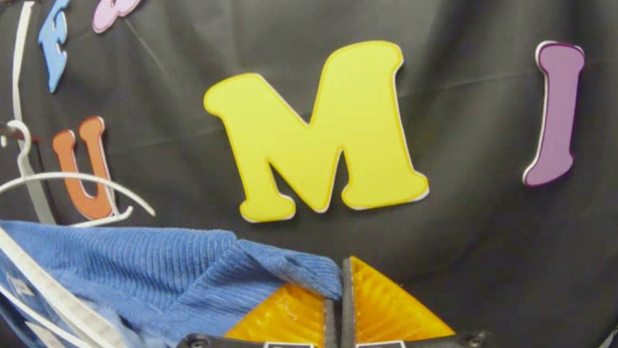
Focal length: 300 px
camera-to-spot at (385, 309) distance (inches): 3.9
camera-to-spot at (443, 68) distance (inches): 16.1
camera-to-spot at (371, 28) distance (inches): 16.6
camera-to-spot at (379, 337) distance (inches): 3.2
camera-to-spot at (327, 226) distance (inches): 20.1
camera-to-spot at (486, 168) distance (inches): 16.8
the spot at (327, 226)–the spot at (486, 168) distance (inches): 11.7
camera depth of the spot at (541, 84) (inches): 14.2
